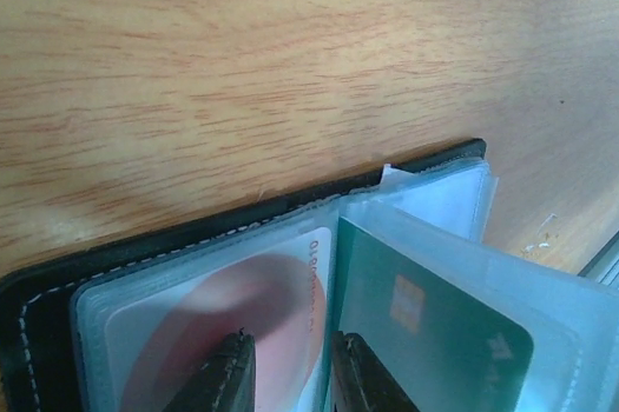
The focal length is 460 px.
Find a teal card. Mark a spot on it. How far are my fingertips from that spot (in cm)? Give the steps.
Where the fingertips would meet: pixel (292, 358), depth ≈ 9.5 cm
Teal card: pixel (460, 357), depth ≈ 8.4 cm
Ahead = object depth − fingertip depth = 8.4 − 9.5 = -1.1 cm
Right of the fingertips ≈ 3.1 cm
Down from the fingertips ≈ -0.4 cm
Straight-line distance = √(ahead² + right² + down²) = √((-1.1)² + 3.1² + (-0.4)²) = 3.3 cm
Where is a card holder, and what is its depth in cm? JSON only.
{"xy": [30, 301], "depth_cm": 6.9}
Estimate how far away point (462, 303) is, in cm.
8.3
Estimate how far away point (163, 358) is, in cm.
8.2
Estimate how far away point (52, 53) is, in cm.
6.4
